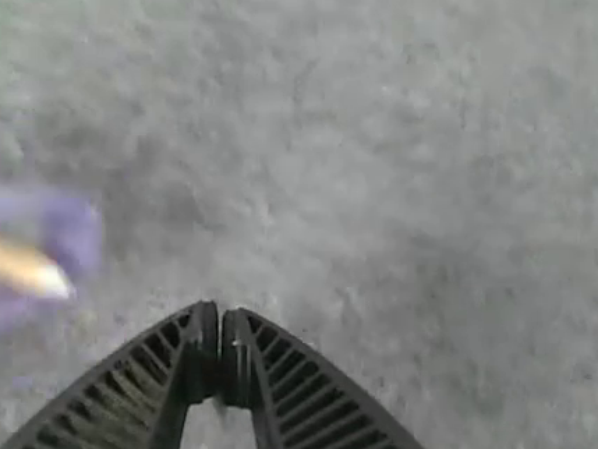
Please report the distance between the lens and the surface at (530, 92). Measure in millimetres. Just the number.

344

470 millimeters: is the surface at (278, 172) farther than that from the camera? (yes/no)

no

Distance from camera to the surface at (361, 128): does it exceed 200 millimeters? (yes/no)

yes

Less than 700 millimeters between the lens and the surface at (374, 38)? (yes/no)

yes

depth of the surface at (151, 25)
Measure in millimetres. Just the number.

320

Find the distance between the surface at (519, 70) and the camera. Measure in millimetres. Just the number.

347

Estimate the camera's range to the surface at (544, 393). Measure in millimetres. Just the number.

298

